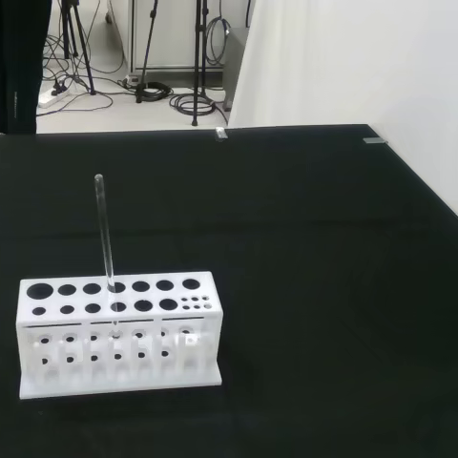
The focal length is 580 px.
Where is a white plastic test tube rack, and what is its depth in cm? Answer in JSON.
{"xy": [118, 331], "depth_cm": 65.1}
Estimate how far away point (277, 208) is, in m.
0.981
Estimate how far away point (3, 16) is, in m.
2.139
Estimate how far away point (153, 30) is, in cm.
302.9
